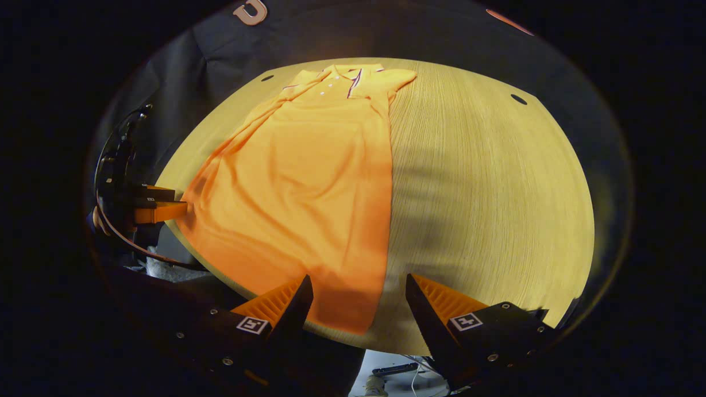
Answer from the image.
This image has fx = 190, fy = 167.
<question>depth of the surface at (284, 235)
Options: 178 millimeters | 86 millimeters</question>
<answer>178 millimeters</answer>
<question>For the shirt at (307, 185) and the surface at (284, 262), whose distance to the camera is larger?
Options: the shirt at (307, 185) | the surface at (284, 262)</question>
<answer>the shirt at (307, 185)</answer>
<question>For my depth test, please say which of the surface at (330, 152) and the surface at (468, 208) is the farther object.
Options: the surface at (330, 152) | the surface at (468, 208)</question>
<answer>the surface at (330, 152)</answer>
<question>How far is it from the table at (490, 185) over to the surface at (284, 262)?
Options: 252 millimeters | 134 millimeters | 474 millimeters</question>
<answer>252 millimeters</answer>
